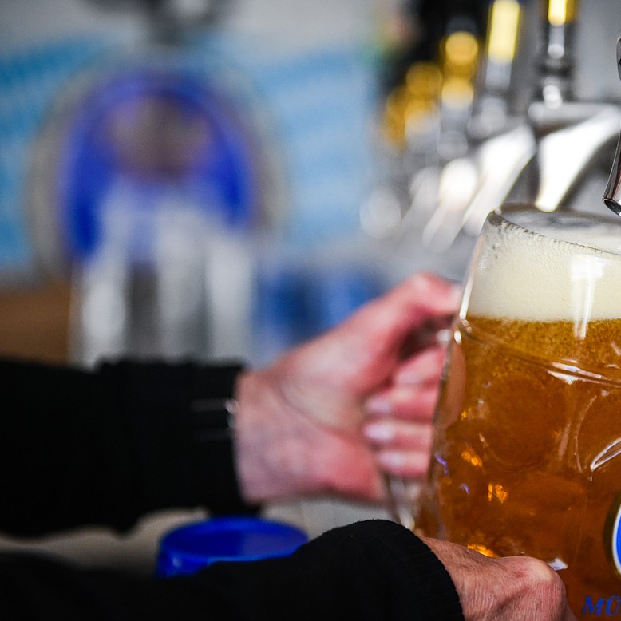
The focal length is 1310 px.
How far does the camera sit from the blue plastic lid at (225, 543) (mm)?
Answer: 708
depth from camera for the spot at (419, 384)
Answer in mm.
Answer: 926
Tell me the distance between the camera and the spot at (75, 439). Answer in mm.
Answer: 964
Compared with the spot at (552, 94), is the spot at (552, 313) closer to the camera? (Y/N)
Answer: Y
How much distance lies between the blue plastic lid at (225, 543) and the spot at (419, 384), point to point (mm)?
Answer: 250
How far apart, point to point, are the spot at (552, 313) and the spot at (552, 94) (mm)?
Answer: 241
